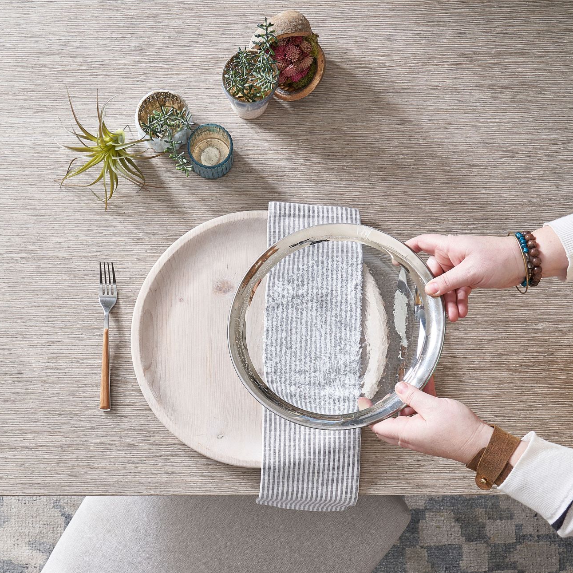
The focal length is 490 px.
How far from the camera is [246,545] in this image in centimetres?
95

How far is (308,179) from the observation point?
0.83 m

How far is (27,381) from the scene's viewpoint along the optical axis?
76 centimetres

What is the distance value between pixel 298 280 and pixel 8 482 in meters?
0.54

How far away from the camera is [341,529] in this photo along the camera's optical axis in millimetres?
952

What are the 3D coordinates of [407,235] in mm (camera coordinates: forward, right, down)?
(815, 202, -86)

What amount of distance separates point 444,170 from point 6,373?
789 millimetres

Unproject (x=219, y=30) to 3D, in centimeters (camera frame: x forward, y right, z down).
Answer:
(86, -12, -45)

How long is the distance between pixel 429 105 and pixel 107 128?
550 millimetres

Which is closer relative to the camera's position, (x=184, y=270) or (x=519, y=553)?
(x=184, y=270)

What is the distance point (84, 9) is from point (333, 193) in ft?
1.79

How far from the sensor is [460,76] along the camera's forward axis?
863 mm

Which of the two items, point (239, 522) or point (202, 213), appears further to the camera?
point (239, 522)

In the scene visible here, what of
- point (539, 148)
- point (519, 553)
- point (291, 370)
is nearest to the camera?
point (291, 370)

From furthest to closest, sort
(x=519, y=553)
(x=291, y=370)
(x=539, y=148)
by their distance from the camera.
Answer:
(x=519, y=553) → (x=539, y=148) → (x=291, y=370)

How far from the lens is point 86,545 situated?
953 millimetres

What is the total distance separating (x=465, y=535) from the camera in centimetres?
143

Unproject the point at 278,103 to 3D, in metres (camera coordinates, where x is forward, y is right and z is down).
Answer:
(0.85, -0.01, -0.32)

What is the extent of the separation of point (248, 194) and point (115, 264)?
0.25m

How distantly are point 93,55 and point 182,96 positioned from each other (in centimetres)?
17

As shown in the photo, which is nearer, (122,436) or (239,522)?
(122,436)

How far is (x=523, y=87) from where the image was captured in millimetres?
861

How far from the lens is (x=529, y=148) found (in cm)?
84
